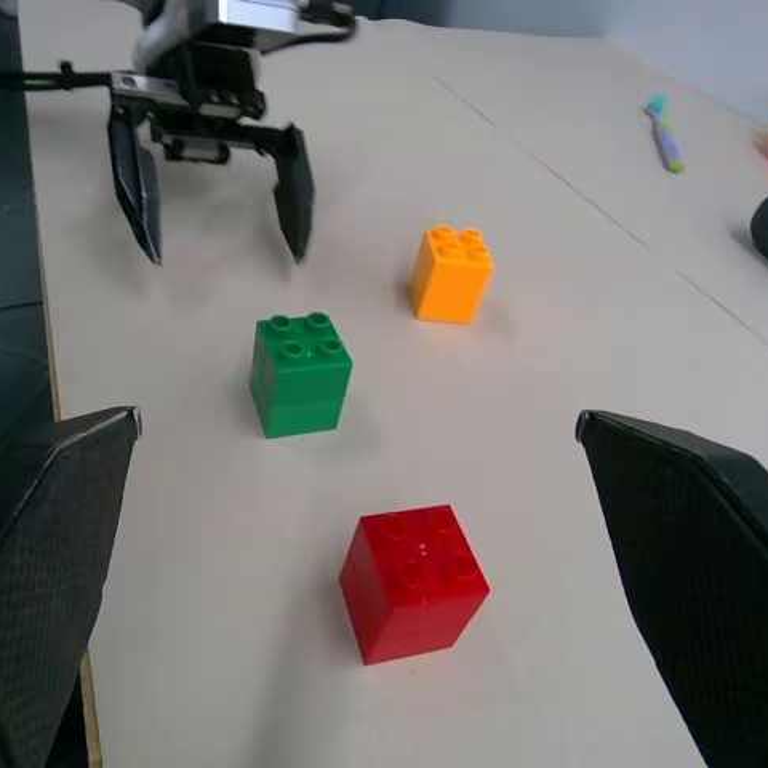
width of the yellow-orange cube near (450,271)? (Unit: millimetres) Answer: It measures about 40 mm.
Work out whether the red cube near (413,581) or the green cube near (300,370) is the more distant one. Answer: My answer is the green cube.
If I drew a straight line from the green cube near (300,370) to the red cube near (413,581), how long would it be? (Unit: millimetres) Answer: Around 91 mm, point to point.
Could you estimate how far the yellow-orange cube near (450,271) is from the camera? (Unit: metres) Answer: It's 0.31 m away.
